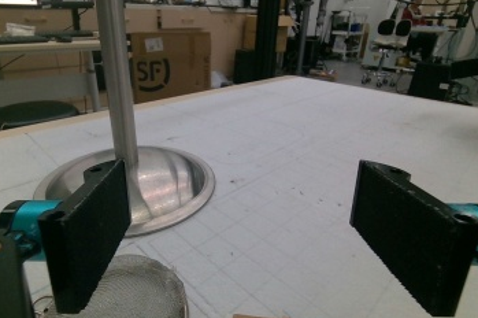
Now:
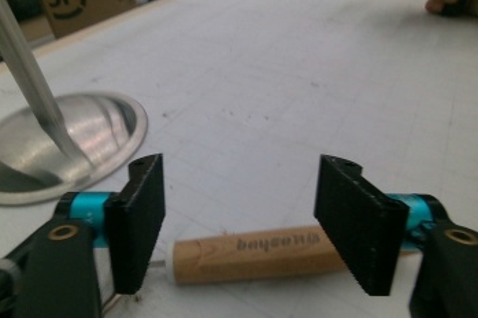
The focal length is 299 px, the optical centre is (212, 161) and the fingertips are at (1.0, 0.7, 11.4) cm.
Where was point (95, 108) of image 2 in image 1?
[163, 162]
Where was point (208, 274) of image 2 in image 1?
out of view
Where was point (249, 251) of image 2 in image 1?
out of view
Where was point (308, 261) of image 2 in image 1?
out of view
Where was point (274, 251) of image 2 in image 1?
out of view
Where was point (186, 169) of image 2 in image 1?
[250, 239]
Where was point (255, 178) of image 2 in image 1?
[326, 265]
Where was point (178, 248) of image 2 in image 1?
out of view
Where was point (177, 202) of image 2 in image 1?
[236, 271]
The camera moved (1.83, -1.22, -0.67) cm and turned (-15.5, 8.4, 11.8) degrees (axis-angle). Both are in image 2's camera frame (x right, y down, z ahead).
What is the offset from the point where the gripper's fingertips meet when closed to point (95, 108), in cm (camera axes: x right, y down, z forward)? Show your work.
Same point in image 1: (163, 162)
Lens distortion: small, but the shift is too small to rely on once the turn is undone
Depth ≈ 27.3 cm
Right of the camera = (x - centre x) × depth / focal length = (95 - 212) × 27.3 / 299 = -10.7 cm
Down from the camera = (y - centre y) × depth / focal length = (108 - 161) × 27.3 / 299 = -4.8 cm
Offset = (right, down, depth) - fingertips = (-10.7, -4.8, 27.3) - (1.0, 0.7, 11.4) = (-11.7, -5.5, 15.9) cm
Between the fingers? no
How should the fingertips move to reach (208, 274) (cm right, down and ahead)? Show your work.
Same point in image 1: out of view, so can't triangulate
Depth ≈ 14.2 cm
Right of the camera = (x - centre x) × depth / focal length = (208 - 212) × 14.2 / 299 = -0.2 cm
Down from the camera = (y - centre y) × depth / focal length = (274 - 161) × 14.2 / 299 = 5.4 cm
Offset = (right, down, depth) - fingertips = (-0.2, 5.4, 14.2) - (1.0, 0.7, 11.4) = (-1.2, 4.7, 2.8) cm
Between the fingers? no
